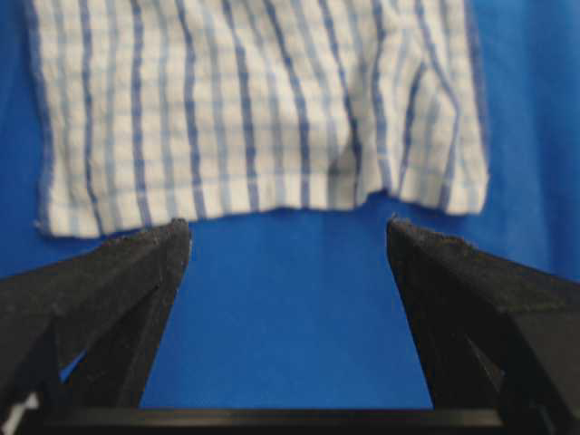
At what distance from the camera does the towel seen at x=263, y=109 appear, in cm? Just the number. 31.2
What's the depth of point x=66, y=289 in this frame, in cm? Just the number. 10.5
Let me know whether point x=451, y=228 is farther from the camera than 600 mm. no
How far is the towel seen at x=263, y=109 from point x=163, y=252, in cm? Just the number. 18.3
